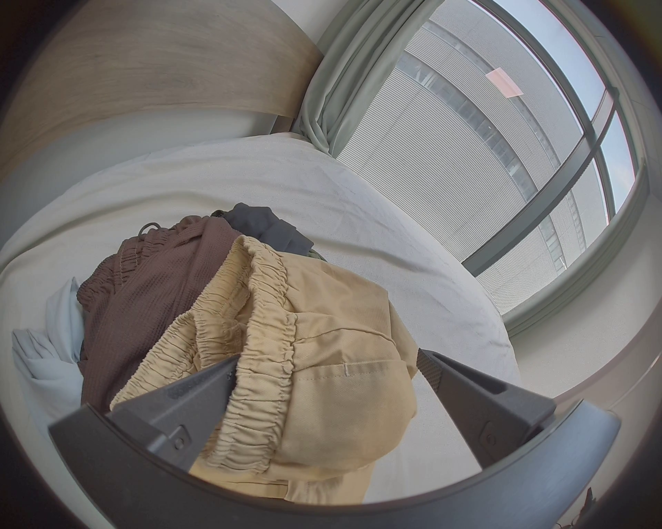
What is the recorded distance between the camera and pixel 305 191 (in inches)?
19.05

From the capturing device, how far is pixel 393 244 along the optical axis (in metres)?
0.580

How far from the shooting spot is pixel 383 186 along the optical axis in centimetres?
109.3

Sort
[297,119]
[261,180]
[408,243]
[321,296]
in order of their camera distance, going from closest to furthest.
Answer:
[321,296] → [261,180] → [408,243] → [297,119]

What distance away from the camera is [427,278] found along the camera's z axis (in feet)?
1.861

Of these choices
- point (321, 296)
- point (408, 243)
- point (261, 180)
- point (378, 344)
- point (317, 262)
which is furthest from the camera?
point (408, 243)

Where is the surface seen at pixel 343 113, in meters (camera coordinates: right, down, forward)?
(0.072, -0.786, 0.756)

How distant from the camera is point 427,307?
450mm

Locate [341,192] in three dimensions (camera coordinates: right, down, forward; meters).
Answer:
(0.041, -0.266, 0.628)

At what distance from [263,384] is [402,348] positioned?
177 mm

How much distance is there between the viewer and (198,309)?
11.9cm

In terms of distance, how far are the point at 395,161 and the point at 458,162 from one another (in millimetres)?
407

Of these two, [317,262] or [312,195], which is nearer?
[317,262]

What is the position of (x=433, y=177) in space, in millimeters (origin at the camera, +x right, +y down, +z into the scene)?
(660, -555, 978)

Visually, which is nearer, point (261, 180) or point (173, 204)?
point (173, 204)

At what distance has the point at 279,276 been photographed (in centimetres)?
13.1

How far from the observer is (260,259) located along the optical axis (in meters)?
0.132

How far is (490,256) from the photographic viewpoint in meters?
1.058

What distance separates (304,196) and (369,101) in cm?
78.5

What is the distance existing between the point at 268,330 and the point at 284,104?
98.6 centimetres

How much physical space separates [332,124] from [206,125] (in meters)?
0.648

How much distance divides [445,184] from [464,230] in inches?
15.44

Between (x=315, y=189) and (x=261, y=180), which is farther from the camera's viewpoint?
(x=315, y=189)
